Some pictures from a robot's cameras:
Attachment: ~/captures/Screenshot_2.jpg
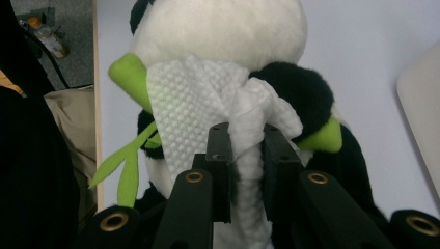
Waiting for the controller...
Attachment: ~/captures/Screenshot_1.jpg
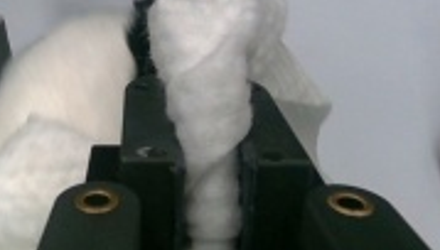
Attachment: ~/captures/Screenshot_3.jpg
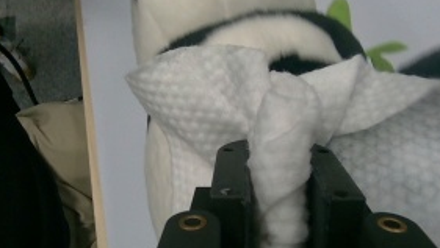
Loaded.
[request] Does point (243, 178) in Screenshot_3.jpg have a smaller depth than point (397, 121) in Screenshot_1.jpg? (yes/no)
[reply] yes
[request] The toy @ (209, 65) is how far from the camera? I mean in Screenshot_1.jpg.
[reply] 8.6 centimetres
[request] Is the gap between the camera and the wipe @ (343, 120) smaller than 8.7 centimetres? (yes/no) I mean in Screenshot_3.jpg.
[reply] no
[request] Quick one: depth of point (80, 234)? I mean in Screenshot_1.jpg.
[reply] 6.4 centimetres
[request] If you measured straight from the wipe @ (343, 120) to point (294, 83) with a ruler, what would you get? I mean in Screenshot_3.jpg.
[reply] 2.2 centimetres
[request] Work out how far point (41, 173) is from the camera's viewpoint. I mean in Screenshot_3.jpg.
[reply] 35.9 centimetres
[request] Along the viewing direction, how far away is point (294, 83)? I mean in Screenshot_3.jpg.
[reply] 10.5 centimetres
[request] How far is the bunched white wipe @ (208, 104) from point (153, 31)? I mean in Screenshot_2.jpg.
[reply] 6.7 centimetres
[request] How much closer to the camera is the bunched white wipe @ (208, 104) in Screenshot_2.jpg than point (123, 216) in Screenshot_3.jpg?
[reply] 13.8 centimetres
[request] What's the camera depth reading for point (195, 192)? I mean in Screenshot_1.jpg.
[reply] 8.6 centimetres
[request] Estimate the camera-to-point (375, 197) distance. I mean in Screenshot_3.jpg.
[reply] 10.2 centimetres
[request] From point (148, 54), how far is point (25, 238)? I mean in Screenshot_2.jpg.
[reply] 26.4 centimetres
